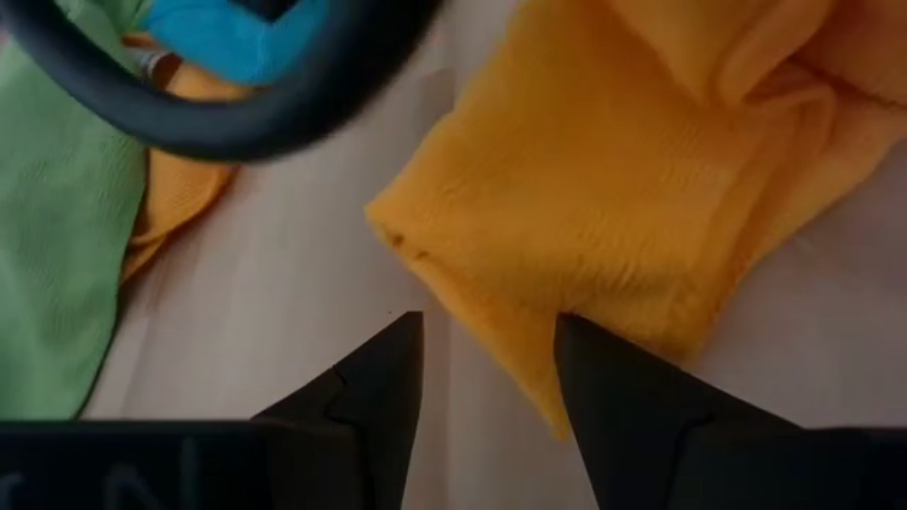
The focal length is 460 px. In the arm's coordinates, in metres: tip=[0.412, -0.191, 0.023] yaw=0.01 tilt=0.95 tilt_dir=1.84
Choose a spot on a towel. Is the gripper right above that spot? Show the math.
Towel: at (532, 360)
Spot straight below the gripper: (511, 355)
Error right in the image ~ 0.004 m
Error up in the image ~ -0.002 m
Image right, in the arm's axes = (cos(yaw), sin(yaw)) = (cos(0.01), sin(0.01)) = (1.000, 0.010)
Image up, in the arm's axes = (-sin(yaw), cos(yaw)) = (-0.010, 1.000)
Move = error right * image right + error up * image up = 0.004 * (1.000, 0.010) + (-0.002) * (-0.010, 1.000) = (0.004, -0.002) m
New position = tip + move = (0.412, -0.191) + (0.004, -0.002) = (0.416, -0.193) m
Distance to move = sqrt(0.004**2 + (-0.002)**2) = 0.004 m
Lined up (within 0.02 m)? 0.004 < 0.02, so yes
